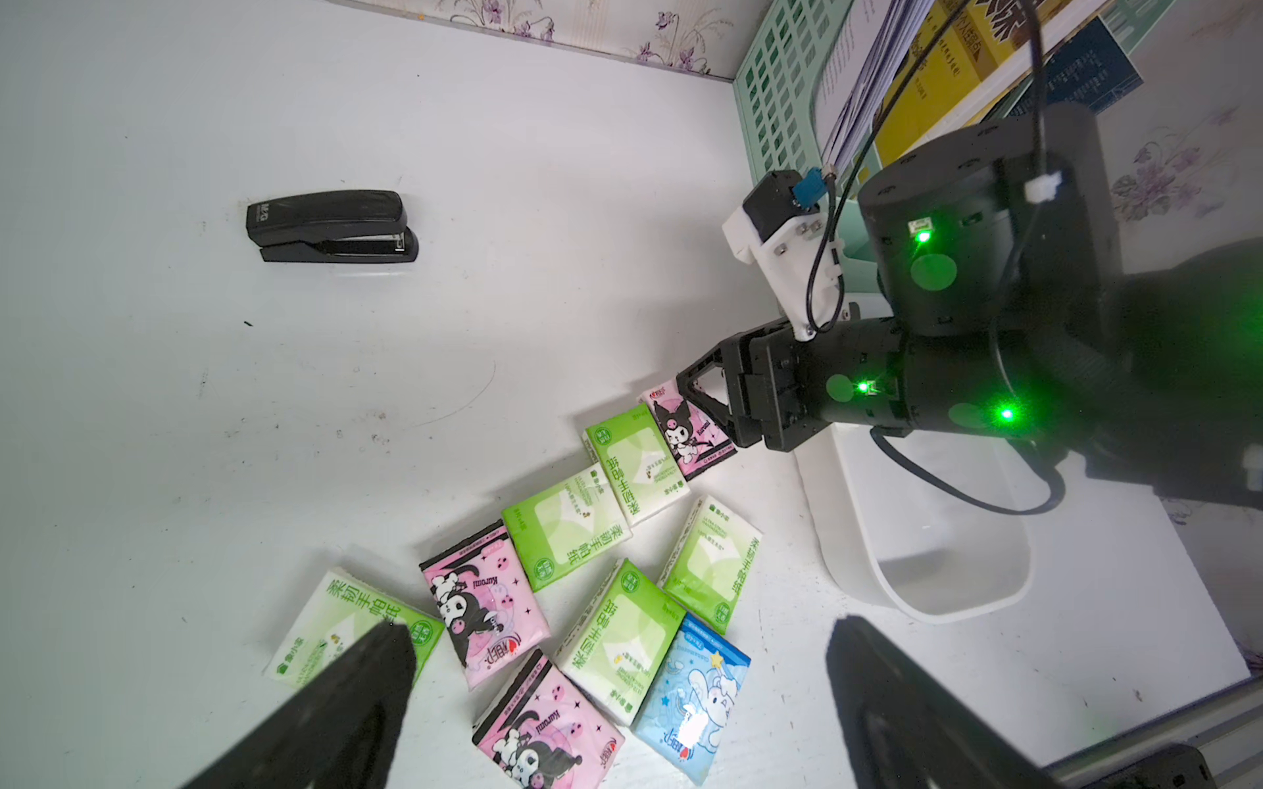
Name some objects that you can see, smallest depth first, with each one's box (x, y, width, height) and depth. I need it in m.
- green tissue pack: [265, 568, 179, 120]; 0.245 m
- pink tissue pack: [473, 649, 151, 140]; 0.250 m
- pink tissue pack: [420, 521, 131, 167]; 0.263 m
- blue tissue pack: [632, 613, 119, 172]; 0.272 m
- green tissue pack: [555, 560, 130, 166]; 0.273 m
- green tissue pack: [503, 463, 127, 128]; 0.290 m
- green tissue pack: [660, 495, 102, 140]; 0.306 m
- black stapler: [246, 190, 172, 74]; 0.314 m
- green tissue pack: [583, 404, 106, 122]; 0.318 m
- yellow book: [876, 0, 229, 163]; 0.385 m
- dark blue book: [1009, 18, 134, 98]; 0.457 m
- green plastic basket: [734, 0, 144, 292]; 0.479 m

